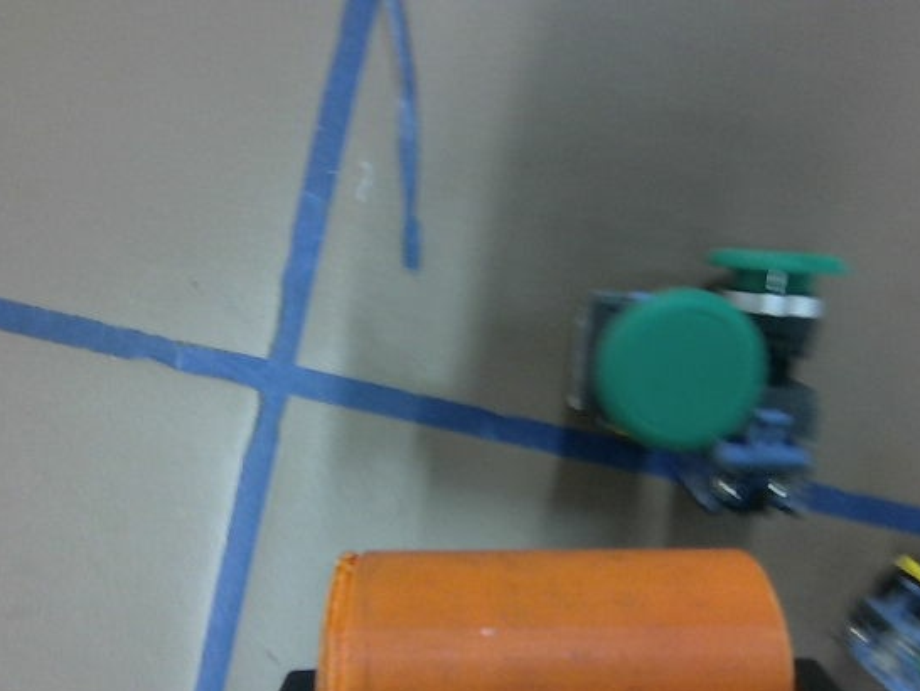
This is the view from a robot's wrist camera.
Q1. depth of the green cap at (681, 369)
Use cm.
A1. Its depth is about 18.1 centimetres.

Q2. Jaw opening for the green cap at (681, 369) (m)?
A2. Somewhere near 0.040 metres.

